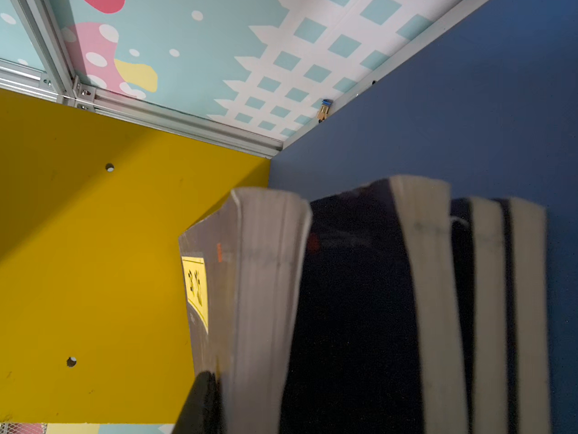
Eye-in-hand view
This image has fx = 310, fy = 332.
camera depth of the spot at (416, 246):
7 cm
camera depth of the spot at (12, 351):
17 cm
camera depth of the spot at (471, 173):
11 cm
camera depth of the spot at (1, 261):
17 cm
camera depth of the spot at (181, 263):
22 cm
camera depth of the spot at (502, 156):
10 cm
